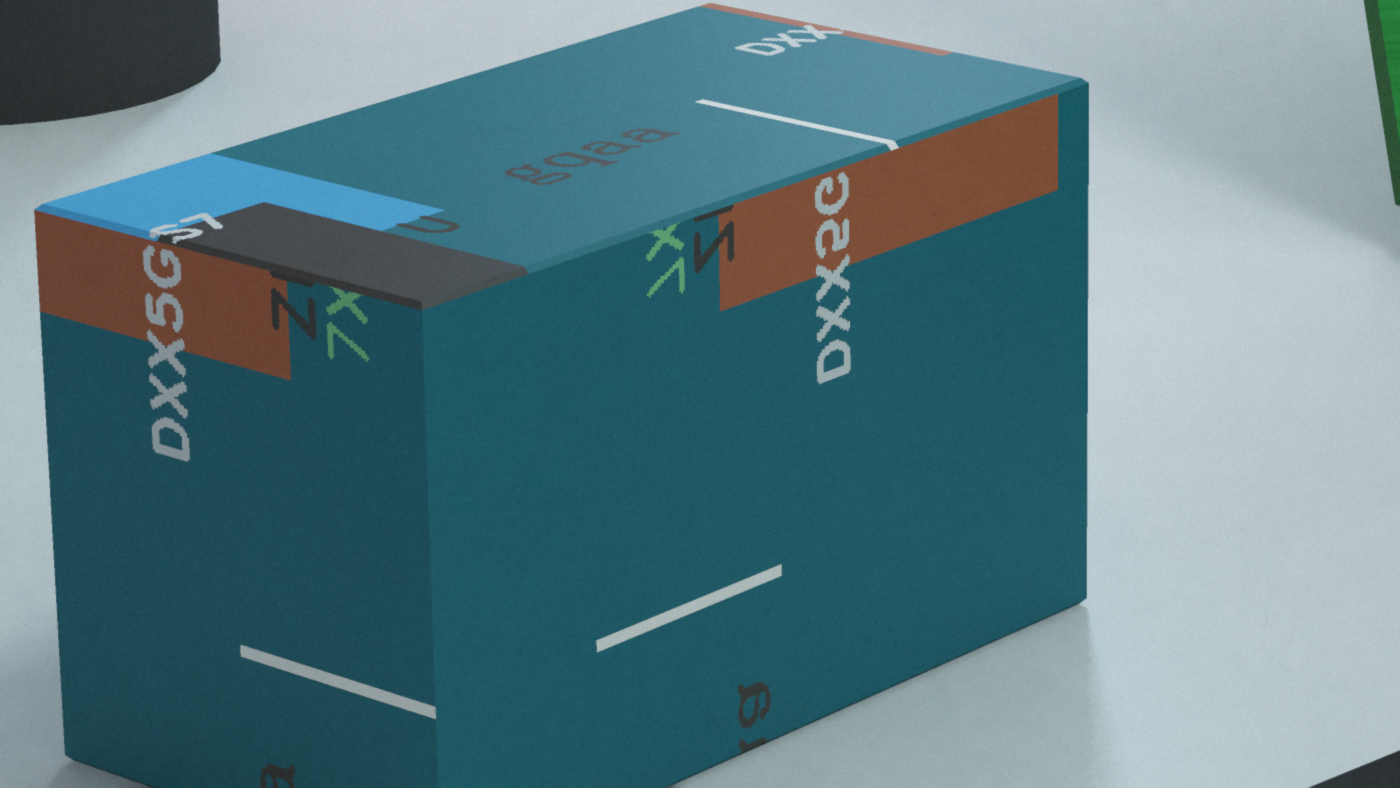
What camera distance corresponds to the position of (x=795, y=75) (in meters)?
0.792

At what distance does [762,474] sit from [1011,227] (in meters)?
0.057

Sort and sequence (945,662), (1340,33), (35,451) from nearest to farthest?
1. (945,662)
2. (35,451)
3. (1340,33)

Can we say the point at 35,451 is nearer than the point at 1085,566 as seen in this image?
No

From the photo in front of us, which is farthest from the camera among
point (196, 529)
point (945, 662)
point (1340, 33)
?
point (1340, 33)

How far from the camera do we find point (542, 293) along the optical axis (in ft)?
2.330

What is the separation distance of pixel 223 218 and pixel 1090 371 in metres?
0.222

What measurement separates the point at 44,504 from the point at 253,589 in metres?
0.140

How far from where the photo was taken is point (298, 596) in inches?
28.44

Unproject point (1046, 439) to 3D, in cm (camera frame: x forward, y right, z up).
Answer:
(79.7, 4.9, -0.6)

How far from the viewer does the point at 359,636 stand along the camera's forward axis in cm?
71.7

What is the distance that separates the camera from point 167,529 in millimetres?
736

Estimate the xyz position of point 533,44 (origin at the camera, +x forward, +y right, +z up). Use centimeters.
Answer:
(111.5, -3.3, 6.9)

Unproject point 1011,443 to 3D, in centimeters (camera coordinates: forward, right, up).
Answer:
(79.1, 4.3, -0.7)

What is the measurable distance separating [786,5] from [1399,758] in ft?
1.418

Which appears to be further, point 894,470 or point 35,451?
point 35,451

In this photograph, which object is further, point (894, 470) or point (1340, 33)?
point (1340, 33)

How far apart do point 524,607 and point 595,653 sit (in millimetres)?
16

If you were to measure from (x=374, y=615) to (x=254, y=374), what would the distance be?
3.4 centimetres

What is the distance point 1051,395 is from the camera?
796 mm

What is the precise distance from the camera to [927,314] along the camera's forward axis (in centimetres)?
77.1

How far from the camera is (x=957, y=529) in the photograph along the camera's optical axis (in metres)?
0.786

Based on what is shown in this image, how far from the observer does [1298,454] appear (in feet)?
2.865
